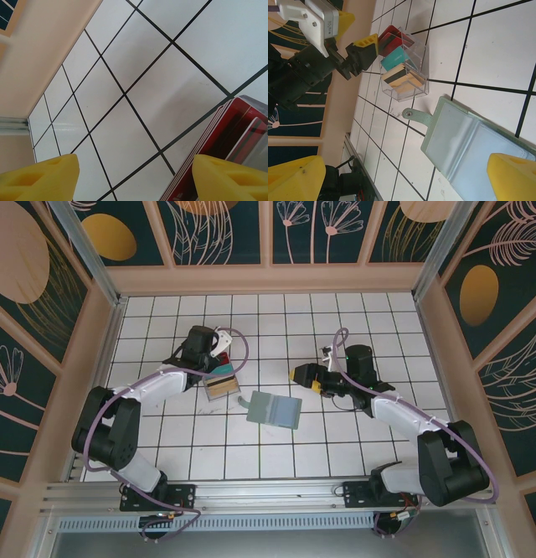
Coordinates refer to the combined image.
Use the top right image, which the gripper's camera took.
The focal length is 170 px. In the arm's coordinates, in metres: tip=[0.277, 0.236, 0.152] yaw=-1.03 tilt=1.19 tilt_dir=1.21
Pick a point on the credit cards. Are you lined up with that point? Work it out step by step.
Credit cards: pixel (395, 59)
Going straight down, the gripper lands at: (524, 160)
Error right in the picture ≈ -0.149 m
Error up in the picture ≈ 0.186 m
Picture right, in the arm's axes = (cos(yaw), sin(yaw)) = (cos(-1.03), sin(-1.03)) = (0.515, -0.857)
Picture up, in the arm's axes = (-sin(yaw), cos(yaw)) = (0.857, 0.515)
Move = error right · picture right + error up · picture up = -0.149 · (0.515, -0.857) + 0.186 · (0.857, 0.515) = (0.083, 0.223) m
Goal = tip + move = (0.277, 0.236) + (0.083, 0.223) = (0.360, 0.459) m
Length of the move = √(0.083² + 0.223²) = 0.238 m
Lined up (within 0.02 m)? 0.238 ≥ 0.02, so no
